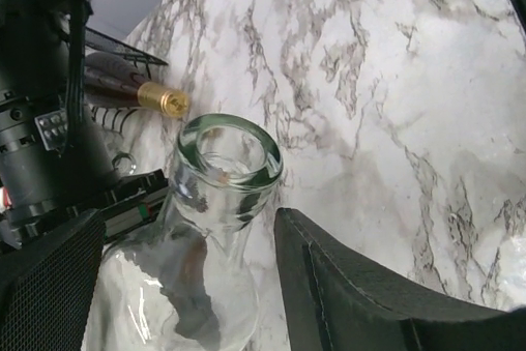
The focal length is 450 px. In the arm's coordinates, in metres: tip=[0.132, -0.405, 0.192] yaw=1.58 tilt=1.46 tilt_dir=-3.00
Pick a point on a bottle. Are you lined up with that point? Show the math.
Bottle: at (174, 310)
Going straight down, the gripper lands at: (442, 296)
Gap right in the picture ≈ -0.017 m
Gap up in the picture ≈ -0.026 m
Picture right, in the arm's axes = (cos(yaw), sin(yaw)) = (cos(1.58), sin(1.58)) = (-0.009, 1.000)
Picture up, in the arm's axes = (-sin(yaw), cos(yaw)) = (-1.000, -0.009)
Move = gap right * picture right + gap up * picture up = -0.017 * (-0.009, 1.000) + (-0.026) * (-1.000, -0.009) = (0.026, -0.017) m
Goal = tip + move = (0.132, -0.405) + (0.026, -0.017) = (0.158, -0.422) m
Distance to move = sqrt(0.026^2 + (-0.017)^2) = 0.031 m
Lined up (within 0.02 m)? 0.031 >= 0.02, so no
